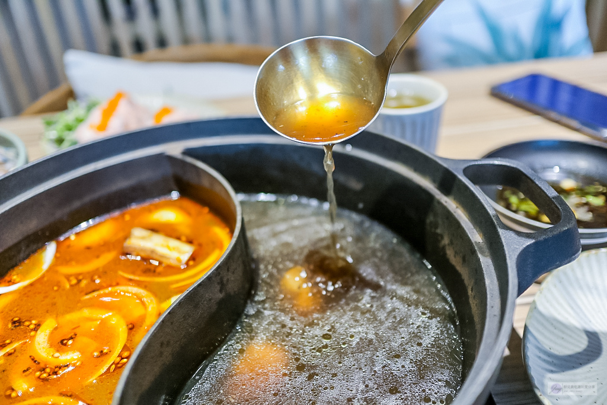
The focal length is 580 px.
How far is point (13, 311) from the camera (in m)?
0.448
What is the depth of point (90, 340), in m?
0.421
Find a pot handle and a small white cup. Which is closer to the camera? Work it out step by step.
Pot handle: pixel (527, 244), depth ≈ 35.8 cm
Small white cup: pixel (413, 117), depth ≈ 55.7 cm
Depths: 35.8 < 55.7
Closer to the camera: pot handle
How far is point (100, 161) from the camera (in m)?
0.515
